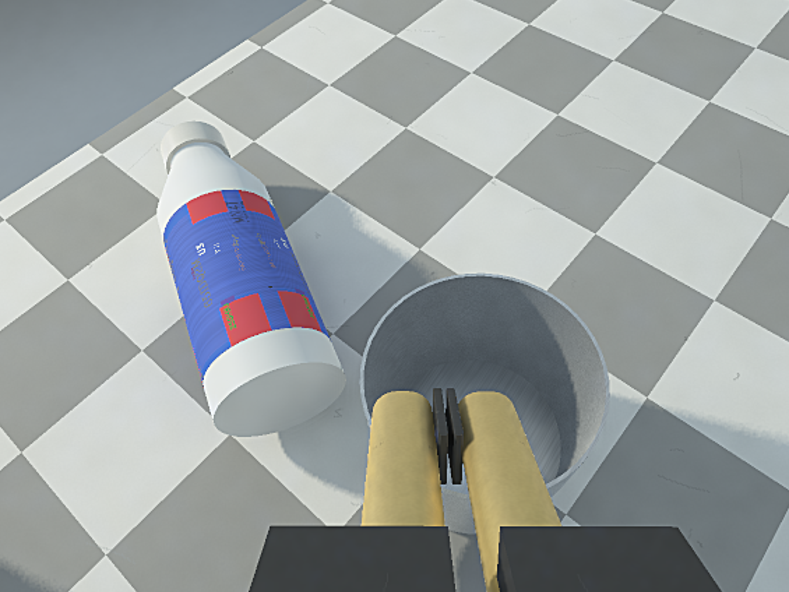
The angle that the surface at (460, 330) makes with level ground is 87 deg.
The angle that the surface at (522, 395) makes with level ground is 0 deg.
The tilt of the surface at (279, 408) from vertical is 0 deg.
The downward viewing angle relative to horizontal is 57 deg.
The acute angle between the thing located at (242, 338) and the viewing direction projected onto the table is 18 deg.
